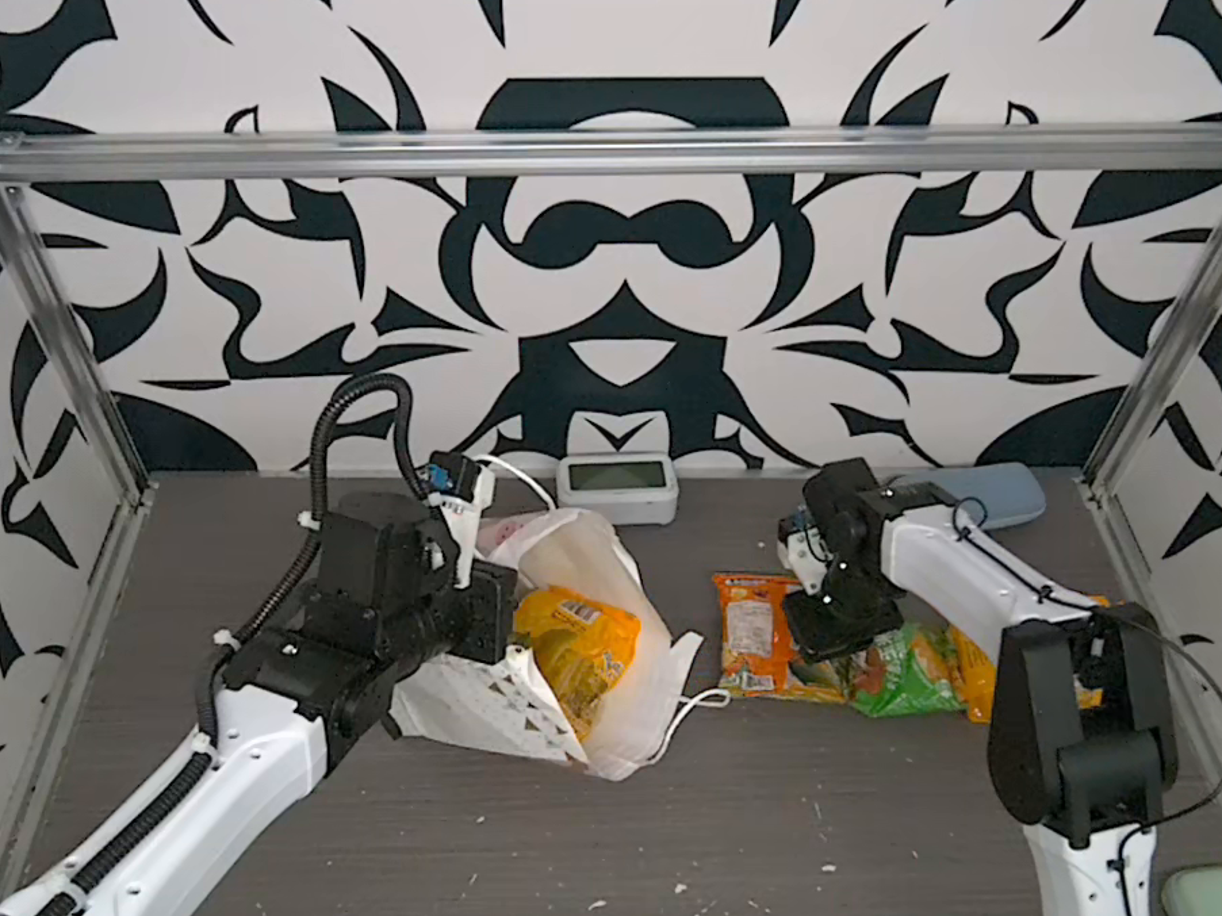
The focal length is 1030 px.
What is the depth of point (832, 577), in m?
0.913
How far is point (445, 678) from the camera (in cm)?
85.3
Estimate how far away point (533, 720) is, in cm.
83.8
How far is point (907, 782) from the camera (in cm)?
98.9
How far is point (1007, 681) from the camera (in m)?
0.632
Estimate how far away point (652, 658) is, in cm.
94.3
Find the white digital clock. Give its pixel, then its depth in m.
(628, 483), 1.294 m
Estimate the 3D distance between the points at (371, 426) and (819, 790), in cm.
66.0
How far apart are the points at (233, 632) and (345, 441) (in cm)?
65.4
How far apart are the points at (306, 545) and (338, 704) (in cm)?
10.9
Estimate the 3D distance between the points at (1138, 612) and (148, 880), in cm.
57.7
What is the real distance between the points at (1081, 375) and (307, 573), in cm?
95.6
